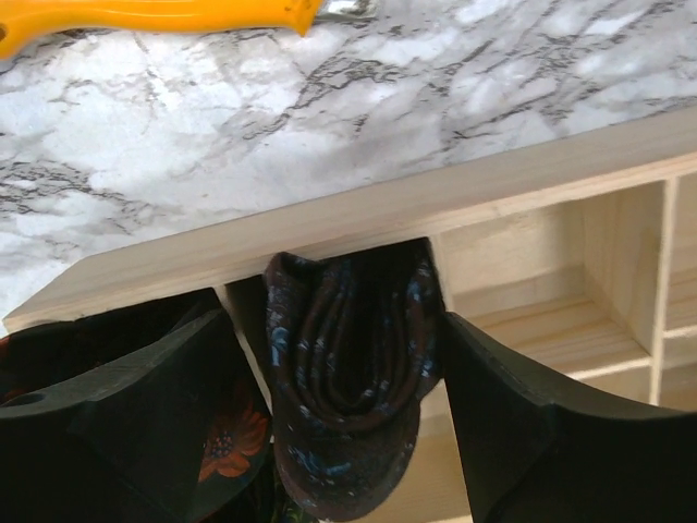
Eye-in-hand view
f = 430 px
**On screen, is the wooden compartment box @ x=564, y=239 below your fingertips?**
no

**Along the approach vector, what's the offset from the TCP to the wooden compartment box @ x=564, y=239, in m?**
0.056 meters

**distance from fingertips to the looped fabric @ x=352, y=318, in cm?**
1.3 centimeters

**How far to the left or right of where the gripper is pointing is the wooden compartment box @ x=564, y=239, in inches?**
right by 4.2 inches

